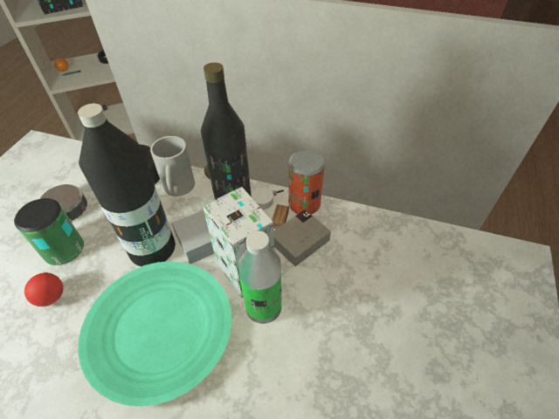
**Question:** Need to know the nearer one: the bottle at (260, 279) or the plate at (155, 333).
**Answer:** the bottle

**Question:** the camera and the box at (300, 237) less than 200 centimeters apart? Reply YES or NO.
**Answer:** YES

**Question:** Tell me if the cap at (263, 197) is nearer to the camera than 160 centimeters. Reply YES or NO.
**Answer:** YES

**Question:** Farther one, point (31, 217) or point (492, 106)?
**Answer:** point (492, 106)

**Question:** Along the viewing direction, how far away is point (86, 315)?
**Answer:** 64.1 centimeters

